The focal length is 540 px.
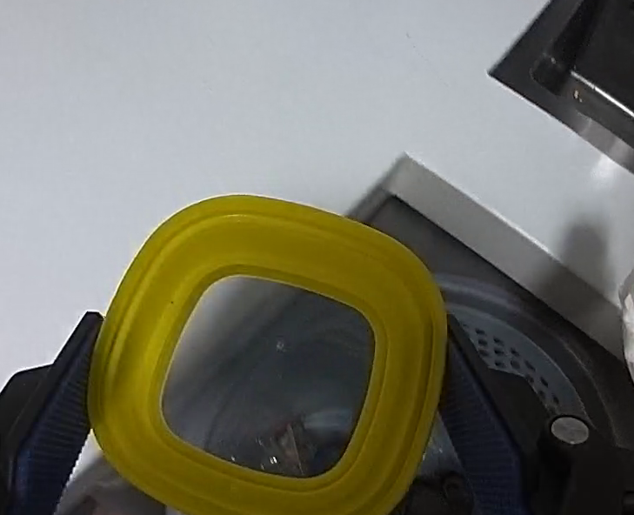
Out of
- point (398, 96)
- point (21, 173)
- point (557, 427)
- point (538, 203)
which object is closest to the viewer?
point (557, 427)

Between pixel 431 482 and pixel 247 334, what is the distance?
0.281 metres

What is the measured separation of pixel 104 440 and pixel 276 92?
23.3 cm

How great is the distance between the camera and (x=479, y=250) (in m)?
0.292

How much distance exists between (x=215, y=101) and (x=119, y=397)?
0.214 metres

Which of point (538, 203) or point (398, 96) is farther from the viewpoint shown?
point (398, 96)

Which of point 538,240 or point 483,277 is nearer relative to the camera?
point 538,240

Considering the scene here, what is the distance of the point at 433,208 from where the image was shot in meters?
0.294

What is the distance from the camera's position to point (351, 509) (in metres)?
0.102

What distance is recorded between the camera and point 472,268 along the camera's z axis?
32.8 cm

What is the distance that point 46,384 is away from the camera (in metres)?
0.087

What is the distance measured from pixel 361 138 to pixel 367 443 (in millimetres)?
199

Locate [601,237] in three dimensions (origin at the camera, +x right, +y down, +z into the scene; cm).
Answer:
(15.8, -0.6, 26.6)

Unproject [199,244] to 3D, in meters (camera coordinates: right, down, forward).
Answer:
(-0.027, -0.003, 0.119)

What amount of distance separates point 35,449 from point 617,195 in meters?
0.313

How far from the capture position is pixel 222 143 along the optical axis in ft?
0.879

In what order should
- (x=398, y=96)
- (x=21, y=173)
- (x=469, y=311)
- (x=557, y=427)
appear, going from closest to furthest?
(x=557, y=427), (x=21, y=173), (x=398, y=96), (x=469, y=311)

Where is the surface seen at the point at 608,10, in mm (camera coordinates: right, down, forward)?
(374, -290, 542)

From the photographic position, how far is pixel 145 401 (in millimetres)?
103

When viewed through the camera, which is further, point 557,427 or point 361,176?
point 361,176

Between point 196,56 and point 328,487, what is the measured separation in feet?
0.873

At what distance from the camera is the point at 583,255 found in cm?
25.9

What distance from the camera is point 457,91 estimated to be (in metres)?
0.307
